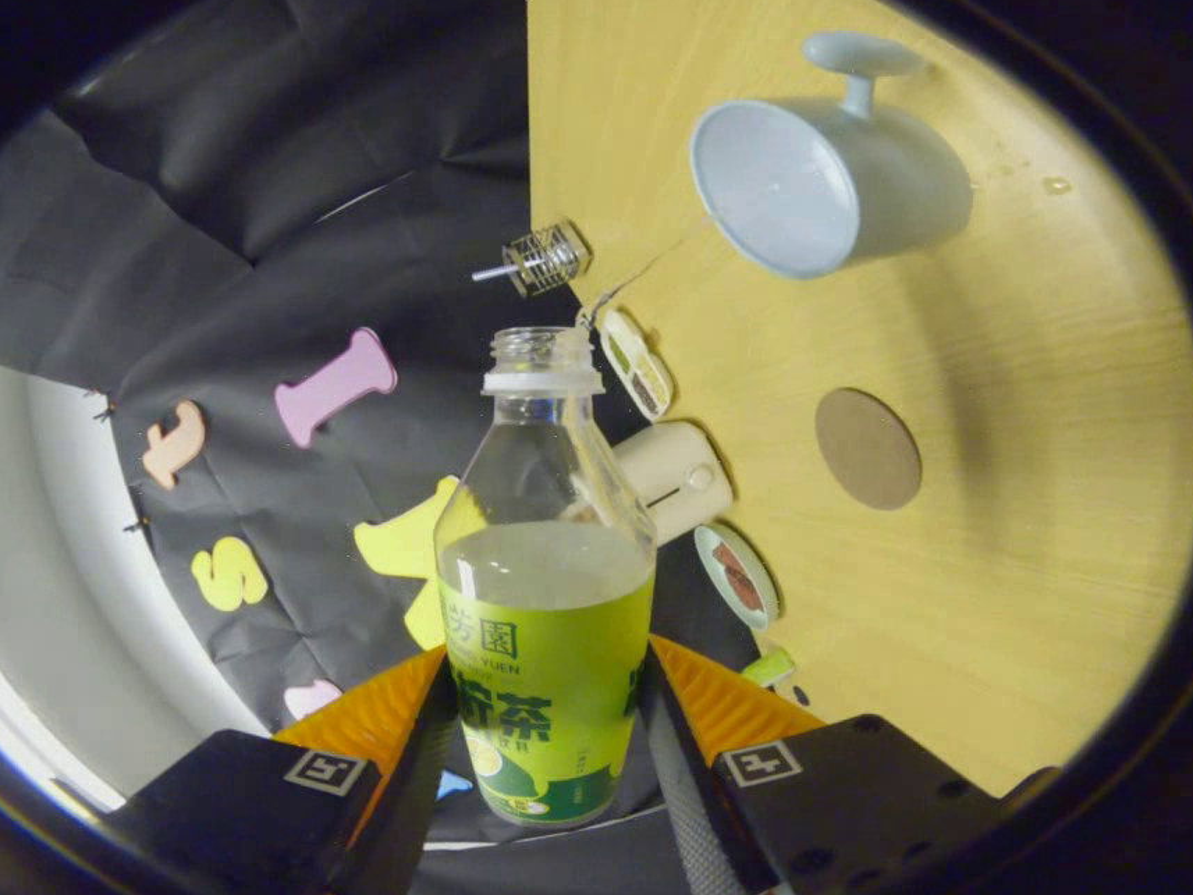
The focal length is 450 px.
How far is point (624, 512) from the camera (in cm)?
10.9
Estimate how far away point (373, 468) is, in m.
0.84
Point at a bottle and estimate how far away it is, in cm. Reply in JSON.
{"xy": [544, 525], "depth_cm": 10.2}
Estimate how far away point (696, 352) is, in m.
0.53
